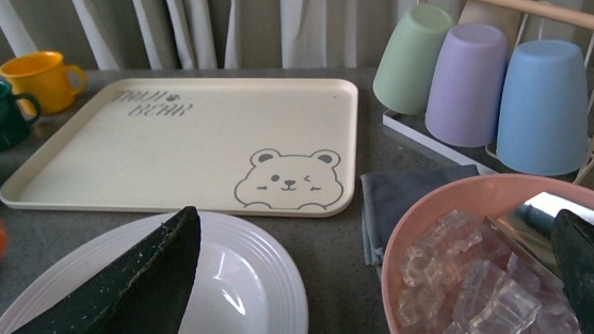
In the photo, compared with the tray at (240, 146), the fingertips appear lower.
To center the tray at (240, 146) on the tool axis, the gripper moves 13.2 centimetres left and 21.1 centimetres down.
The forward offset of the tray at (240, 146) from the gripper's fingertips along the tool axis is 35.8 centimetres.
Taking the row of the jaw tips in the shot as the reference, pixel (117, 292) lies below it.
